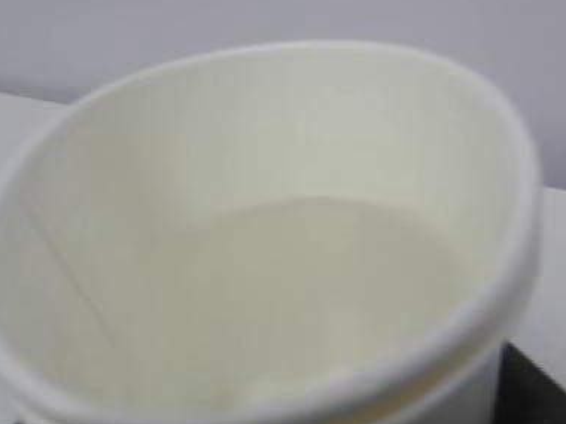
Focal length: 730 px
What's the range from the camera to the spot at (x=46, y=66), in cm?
40 centimeters
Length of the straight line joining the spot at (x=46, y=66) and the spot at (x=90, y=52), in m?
0.04 meters
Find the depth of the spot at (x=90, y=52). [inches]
15 inches
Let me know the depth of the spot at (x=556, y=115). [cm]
27 centimeters
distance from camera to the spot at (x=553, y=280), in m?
0.23 meters
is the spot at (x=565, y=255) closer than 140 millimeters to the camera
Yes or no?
No
